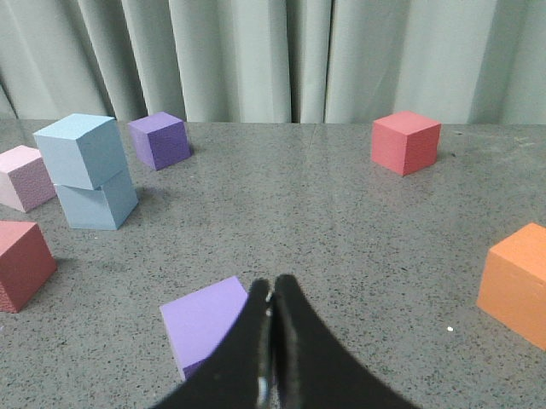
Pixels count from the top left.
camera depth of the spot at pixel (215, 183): 57 cm
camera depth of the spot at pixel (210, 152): 65 cm
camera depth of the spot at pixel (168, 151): 62 cm
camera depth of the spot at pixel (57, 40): 75 cm
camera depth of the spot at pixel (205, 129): 73 cm
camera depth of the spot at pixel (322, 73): 69 cm
